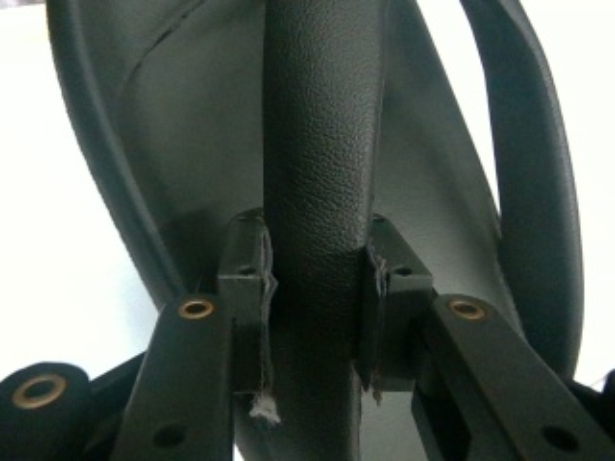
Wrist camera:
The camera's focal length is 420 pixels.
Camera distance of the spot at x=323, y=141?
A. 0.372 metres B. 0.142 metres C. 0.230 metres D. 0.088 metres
D

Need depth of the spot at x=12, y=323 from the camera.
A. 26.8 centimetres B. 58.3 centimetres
A

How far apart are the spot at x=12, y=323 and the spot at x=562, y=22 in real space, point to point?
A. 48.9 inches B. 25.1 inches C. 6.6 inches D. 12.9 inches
B

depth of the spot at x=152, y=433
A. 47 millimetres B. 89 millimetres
A

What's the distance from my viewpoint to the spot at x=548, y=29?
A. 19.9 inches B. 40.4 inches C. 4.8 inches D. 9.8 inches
A

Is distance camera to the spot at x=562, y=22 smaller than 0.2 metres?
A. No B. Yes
A

